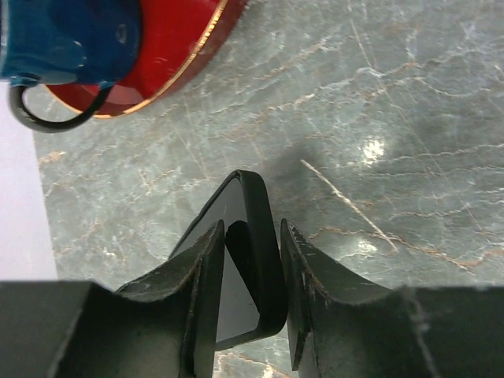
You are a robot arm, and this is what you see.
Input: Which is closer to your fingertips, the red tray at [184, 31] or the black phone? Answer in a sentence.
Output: Given the red tray and the black phone, the closer one to the gripper is the black phone.
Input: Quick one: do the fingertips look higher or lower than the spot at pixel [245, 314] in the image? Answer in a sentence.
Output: In the image, the fingertips appear higher than the spot at pixel [245, 314].
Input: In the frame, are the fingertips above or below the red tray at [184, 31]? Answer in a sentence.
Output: In the frame, the fingertips are below the red tray at [184, 31].
